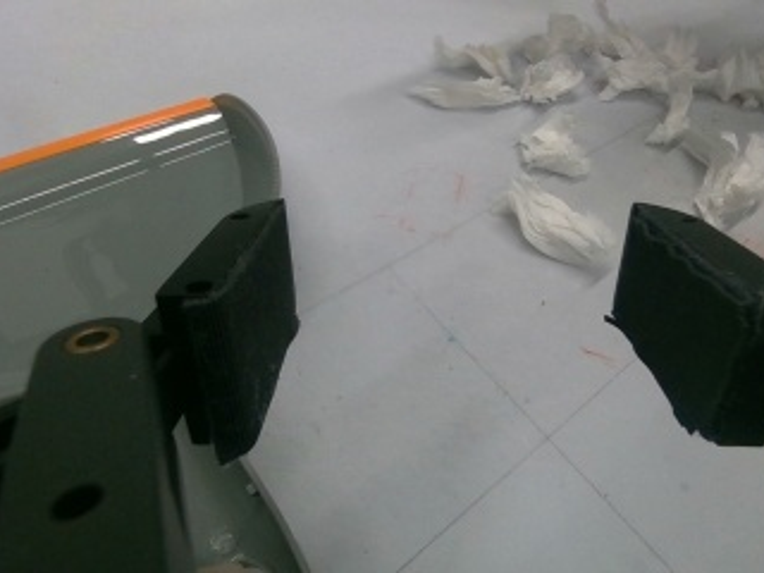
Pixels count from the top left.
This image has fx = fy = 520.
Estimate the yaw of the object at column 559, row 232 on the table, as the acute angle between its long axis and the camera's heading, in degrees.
57
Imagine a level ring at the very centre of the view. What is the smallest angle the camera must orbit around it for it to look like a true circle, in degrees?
36
